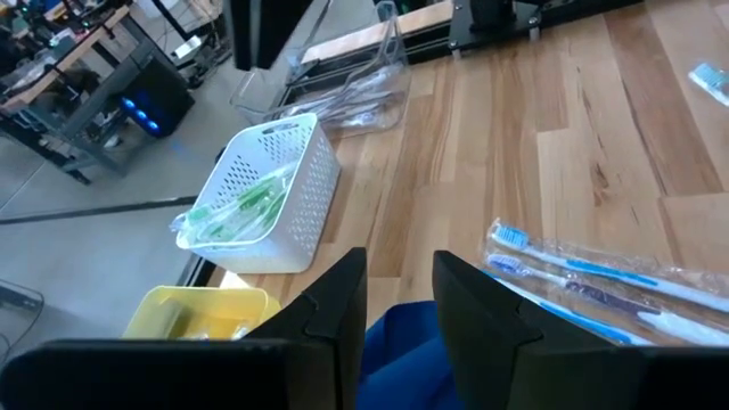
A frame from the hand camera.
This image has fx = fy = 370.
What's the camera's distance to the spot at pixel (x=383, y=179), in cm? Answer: 46.5
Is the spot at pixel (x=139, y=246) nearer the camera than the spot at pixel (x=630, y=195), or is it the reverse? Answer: spot at pixel (x=630, y=195)
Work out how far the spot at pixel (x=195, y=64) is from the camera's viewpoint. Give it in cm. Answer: 386.8
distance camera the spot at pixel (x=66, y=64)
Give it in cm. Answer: 264.8
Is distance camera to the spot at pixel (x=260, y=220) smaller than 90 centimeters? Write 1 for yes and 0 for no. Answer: 1
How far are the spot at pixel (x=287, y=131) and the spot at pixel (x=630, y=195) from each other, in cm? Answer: 39.3
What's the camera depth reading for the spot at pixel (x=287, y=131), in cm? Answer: 49.9
